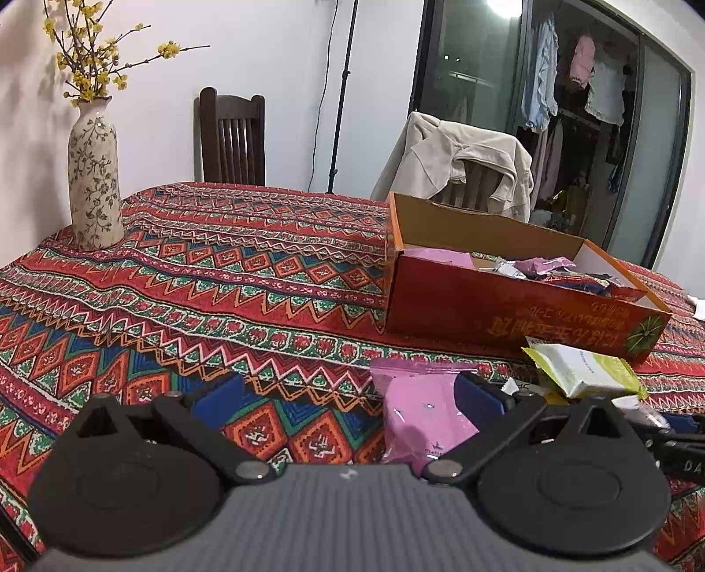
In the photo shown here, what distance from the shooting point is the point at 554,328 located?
0.25m

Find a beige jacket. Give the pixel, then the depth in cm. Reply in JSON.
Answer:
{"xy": [433, 158], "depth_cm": 106.7}

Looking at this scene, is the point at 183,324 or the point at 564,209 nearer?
the point at 183,324

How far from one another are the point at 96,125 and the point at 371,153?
1.62 meters

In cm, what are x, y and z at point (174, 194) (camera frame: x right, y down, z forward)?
(-34.3, -19.2, 55.7)

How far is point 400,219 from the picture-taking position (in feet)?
1.45

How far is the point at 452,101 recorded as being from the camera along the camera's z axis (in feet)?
5.59

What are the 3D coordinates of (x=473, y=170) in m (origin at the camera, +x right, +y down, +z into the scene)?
(0.454, -0.453, 1.091)

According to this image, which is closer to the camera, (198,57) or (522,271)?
(522,271)

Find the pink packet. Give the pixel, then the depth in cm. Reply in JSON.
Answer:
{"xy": [422, 417], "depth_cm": 16.7}

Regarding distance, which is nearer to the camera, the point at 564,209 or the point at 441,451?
the point at 441,451

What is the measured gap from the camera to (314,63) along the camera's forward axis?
4.302ft

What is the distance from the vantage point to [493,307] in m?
0.24

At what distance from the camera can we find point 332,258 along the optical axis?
1.244 feet

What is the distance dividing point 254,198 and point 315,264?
28.9cm

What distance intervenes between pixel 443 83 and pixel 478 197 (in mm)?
1048

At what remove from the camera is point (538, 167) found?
2.60 meters

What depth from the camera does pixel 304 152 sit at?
1534 millimetres

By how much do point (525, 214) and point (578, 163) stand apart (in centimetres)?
294.1
